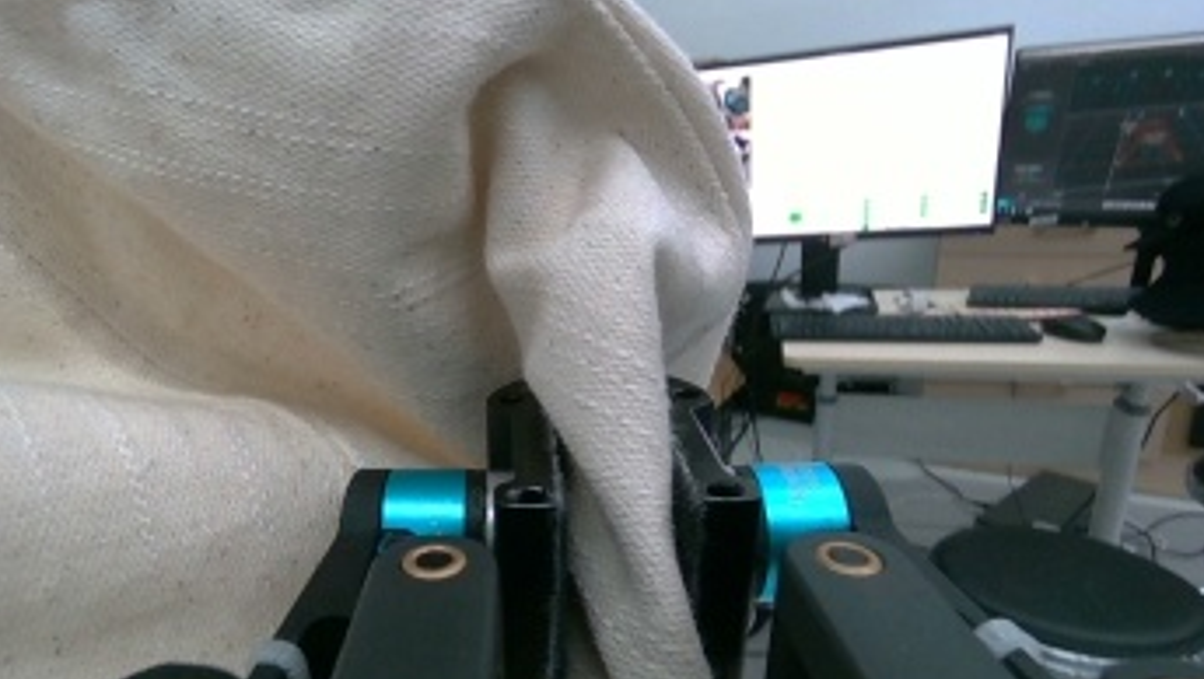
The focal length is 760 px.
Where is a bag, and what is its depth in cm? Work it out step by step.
Location: (1198, 236)
Edges: (1193, 176), (1193, 327)
Size in pixels = 327 − 176 = 151 px
Physical size ≈ 23.1 cm
Distance = focal length × physical size / size in pixels = 760 × 23.1 / 151 = 116.3 cm
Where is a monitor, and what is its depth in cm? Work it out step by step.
Location: (1128, 113)
Edges: (1127, 43), (1127, 225)
Size in pixels = 225 − 43 = 182 px
Physical size ≈ 32.2 cm
Distance = focal length × physical size / size in pixels = 760 × 32.2 / 182 = 134.5 cm
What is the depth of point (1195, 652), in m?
0.872
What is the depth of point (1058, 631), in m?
0.897
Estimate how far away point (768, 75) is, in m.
1.496
